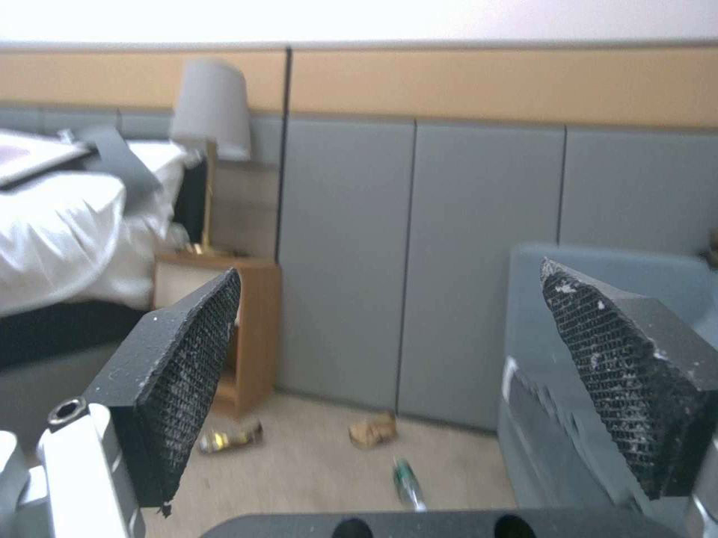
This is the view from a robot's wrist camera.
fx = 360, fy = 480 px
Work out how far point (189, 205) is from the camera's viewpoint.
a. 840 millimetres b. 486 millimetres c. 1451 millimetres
c
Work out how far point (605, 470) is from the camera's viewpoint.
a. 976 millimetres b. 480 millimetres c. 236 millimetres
b
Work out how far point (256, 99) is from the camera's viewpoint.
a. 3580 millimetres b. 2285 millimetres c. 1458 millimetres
c
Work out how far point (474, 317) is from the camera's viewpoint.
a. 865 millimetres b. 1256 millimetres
b
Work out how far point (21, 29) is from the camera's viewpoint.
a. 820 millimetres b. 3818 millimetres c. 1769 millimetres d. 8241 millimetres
c
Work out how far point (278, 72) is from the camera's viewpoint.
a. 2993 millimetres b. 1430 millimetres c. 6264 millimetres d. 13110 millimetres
b
